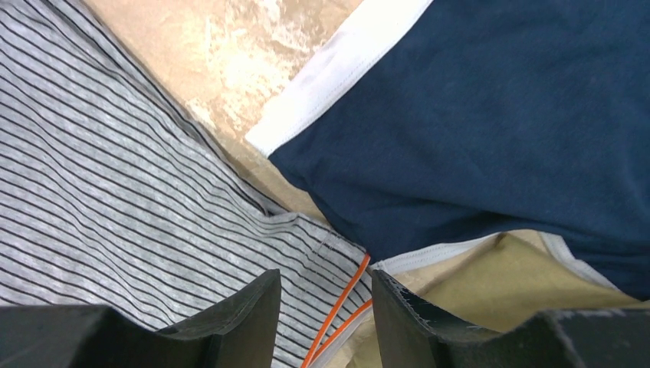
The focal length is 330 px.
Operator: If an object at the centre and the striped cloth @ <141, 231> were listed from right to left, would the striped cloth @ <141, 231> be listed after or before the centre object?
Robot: after
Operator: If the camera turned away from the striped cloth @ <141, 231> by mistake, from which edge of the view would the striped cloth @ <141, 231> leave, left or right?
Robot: left
